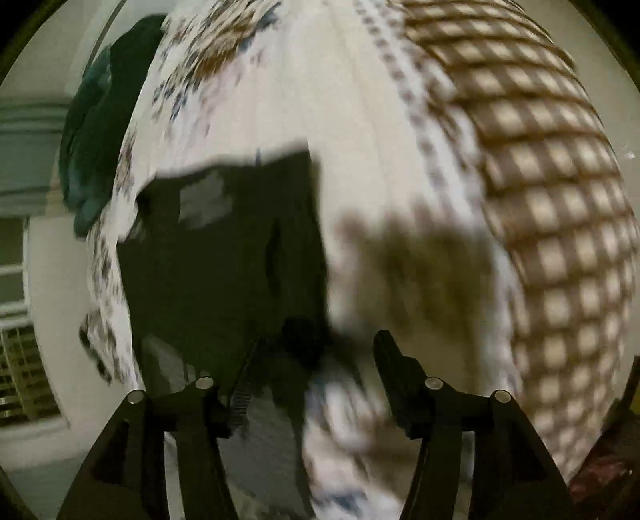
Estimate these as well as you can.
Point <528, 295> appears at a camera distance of 9.2 cm.
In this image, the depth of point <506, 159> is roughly 9.0 cm.
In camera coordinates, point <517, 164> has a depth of 8.8 cm.
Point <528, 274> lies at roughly 9.2 cm from the camera.
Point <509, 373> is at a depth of 9.7 cm.
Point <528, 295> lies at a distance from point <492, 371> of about 4.6 cm.
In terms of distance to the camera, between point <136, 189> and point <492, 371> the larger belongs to point <136, 189>.
